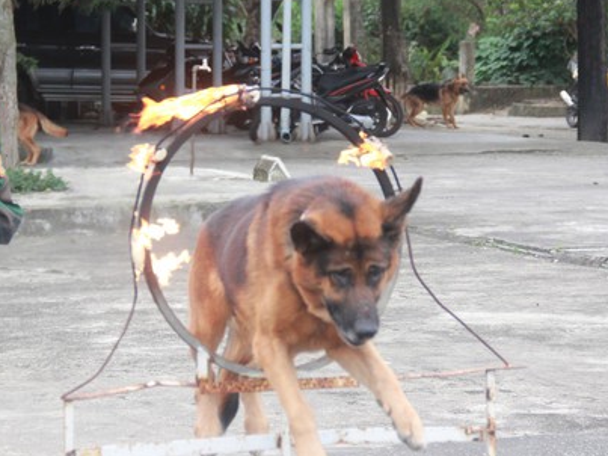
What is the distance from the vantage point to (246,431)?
484 centimetres

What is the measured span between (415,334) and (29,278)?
3.42 meters

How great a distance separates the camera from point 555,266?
11610mm

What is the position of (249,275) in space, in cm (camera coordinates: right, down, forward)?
(-14, 12, 423)

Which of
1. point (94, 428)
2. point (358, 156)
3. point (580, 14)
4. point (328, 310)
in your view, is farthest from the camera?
point (580, 14)

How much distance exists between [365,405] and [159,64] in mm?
18732

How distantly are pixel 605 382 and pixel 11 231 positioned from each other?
428cm

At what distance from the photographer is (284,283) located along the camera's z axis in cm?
409

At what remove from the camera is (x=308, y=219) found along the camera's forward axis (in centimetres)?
394

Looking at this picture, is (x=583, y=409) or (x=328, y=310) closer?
(x=328, y=310)

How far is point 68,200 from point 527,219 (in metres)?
4.26

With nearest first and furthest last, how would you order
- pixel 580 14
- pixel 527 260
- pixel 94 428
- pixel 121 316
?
1. pixel 94 428
2. pixel 121 316
3. pixel 527 260
4. pixel 580 14

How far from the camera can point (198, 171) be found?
1784 centimetres

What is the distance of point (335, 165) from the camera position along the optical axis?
1902 cm

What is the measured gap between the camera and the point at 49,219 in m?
14.2

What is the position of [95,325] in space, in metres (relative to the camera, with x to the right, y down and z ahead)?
(-1.22, 0.57, 9.42)

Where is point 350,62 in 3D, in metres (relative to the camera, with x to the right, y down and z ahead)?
(0.69, -2.45, 23.98)

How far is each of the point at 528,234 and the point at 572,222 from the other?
36.6 inches

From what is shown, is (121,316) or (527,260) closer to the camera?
(121,316)

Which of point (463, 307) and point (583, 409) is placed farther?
point (463, 307)

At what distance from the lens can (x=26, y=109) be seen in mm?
18374

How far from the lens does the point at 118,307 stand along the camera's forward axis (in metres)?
10.1

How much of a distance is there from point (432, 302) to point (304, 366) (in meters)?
5.74
